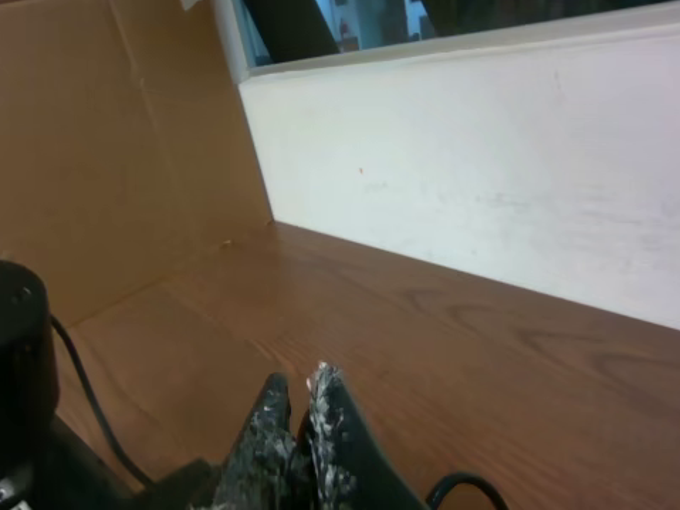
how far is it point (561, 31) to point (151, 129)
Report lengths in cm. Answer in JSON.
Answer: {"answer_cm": 76.8}
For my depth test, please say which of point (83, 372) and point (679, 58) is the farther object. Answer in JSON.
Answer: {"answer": "point (83, 372)"}
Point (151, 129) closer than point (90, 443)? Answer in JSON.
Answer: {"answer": false}
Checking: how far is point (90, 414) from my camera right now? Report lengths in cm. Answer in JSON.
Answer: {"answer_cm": 65.3}
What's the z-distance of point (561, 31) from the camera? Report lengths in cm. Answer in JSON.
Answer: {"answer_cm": 58.2}
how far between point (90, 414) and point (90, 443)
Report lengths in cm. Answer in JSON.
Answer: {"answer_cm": 6.6}
